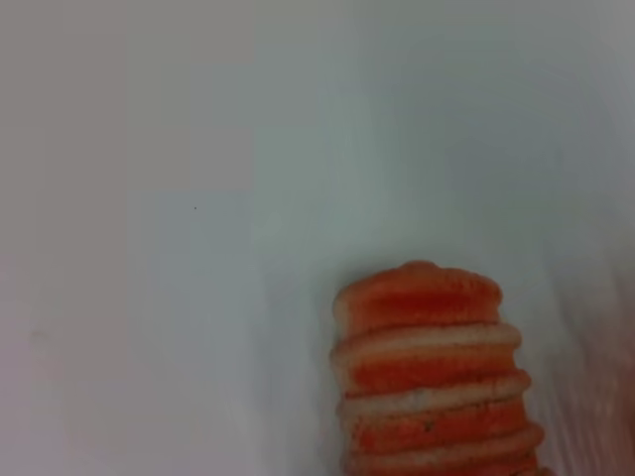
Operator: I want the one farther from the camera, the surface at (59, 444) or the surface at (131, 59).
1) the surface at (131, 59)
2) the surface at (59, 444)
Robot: 1
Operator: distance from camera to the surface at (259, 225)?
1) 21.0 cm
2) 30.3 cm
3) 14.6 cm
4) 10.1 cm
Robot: 1
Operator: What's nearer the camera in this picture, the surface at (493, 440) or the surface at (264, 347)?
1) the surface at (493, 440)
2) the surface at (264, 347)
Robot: 1
